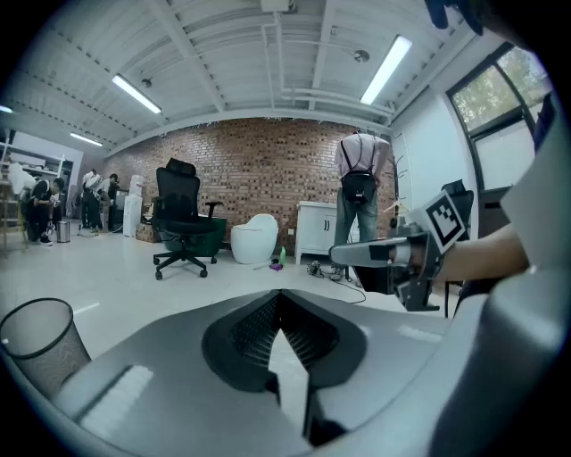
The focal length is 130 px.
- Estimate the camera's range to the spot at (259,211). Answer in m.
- 2.11 m.
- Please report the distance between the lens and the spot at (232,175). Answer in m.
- 2.12 m.
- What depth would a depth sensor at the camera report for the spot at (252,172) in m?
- 2.11 m.
